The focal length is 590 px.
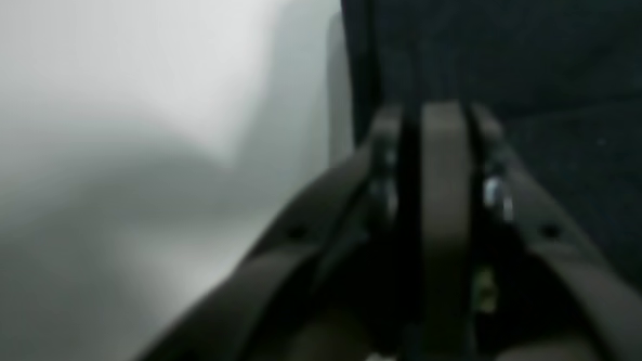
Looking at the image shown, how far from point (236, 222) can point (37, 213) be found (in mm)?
84

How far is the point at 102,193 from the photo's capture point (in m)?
0.268

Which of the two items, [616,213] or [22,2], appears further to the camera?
[22,2]

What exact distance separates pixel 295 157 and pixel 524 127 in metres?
0.096

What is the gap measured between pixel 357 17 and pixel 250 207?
90 mm

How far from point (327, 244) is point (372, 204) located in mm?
12

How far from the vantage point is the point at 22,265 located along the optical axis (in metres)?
0.275

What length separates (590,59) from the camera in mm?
191

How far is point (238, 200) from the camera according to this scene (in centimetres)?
25.5

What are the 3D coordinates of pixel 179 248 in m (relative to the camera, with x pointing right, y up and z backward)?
(-0.057, -0.028, -0.262)

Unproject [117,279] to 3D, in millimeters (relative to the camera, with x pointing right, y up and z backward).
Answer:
(-83, -41, -268)

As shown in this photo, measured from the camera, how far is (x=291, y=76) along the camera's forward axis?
245 mm

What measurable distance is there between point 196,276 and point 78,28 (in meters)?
0.115

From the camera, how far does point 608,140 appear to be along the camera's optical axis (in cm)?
18.7

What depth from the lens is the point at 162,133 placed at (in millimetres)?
261

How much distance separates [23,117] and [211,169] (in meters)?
0.082

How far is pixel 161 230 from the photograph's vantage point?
0.865ft

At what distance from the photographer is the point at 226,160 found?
25.6 cm

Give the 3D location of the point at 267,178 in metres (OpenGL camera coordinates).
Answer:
(-0.020, 0.001, -0.252)
